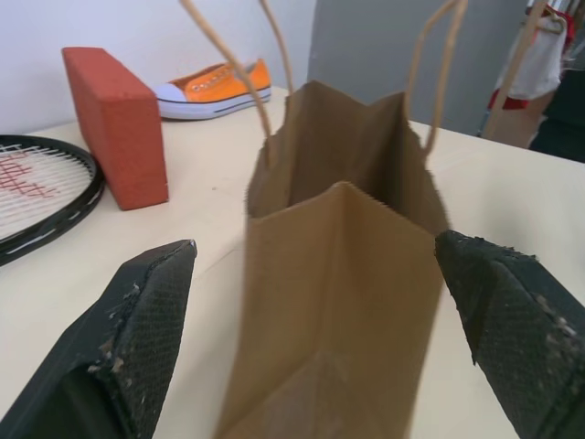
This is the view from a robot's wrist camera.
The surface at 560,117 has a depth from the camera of 0.870 metres.
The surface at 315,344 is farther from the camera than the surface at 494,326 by 0.147 metres.
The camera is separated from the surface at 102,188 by 0.381 metres.
